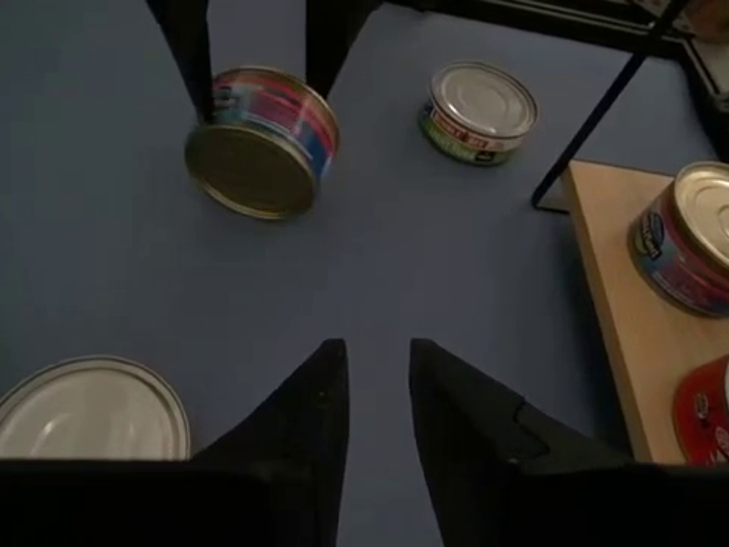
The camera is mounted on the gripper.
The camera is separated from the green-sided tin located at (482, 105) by 38 cm.
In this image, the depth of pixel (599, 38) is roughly 52 cm.
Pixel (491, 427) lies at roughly 7 cm from the camera.
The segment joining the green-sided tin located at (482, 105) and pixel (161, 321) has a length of 27 cm.
